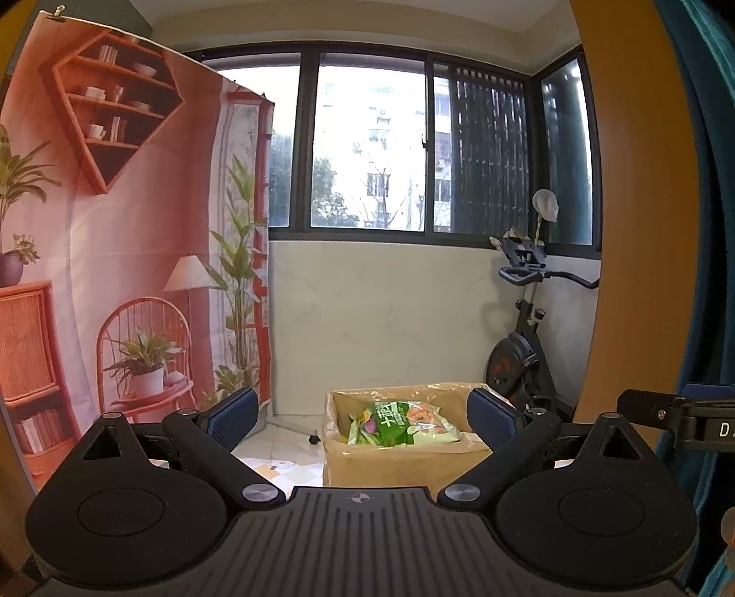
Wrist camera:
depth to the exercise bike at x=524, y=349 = 1.6 metres
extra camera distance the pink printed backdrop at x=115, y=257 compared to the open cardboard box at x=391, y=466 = 0.5 metres
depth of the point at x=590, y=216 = 1.5 metres
